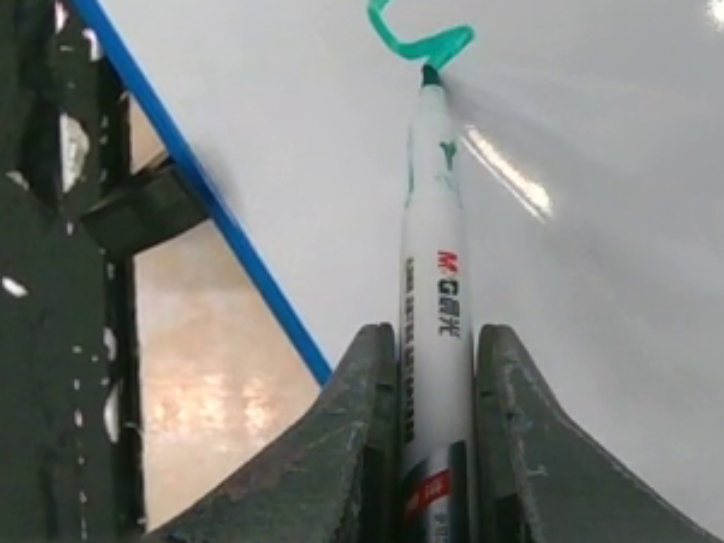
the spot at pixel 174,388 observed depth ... 266 millimeters
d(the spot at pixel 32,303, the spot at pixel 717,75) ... 177 millimeters
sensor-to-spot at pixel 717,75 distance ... 150 millimeters
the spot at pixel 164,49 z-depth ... 215 millimeters
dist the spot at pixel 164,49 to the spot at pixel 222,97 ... 16 millimeters
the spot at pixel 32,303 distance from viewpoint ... 261 millimeters
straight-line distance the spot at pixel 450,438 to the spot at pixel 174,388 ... 165 millimeters
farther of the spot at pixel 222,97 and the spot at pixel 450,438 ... the spot at pixel 222,97
